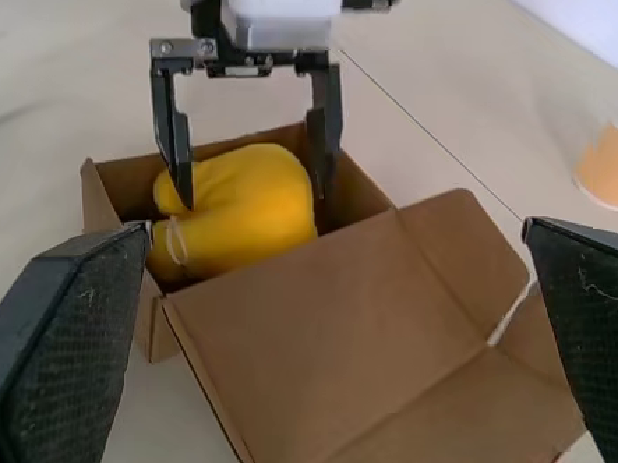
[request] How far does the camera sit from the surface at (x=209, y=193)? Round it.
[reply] 27 cm from the camera.
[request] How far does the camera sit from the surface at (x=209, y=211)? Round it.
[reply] 27 cm from the camera.
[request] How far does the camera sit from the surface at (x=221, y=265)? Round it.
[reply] 27 cm from the camera.
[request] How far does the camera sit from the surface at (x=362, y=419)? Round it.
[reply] 25 cm from the camera.
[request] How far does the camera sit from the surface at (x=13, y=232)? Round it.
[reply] 32 cm from the camera.
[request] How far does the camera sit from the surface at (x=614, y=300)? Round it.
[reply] 7 cm from the camera.
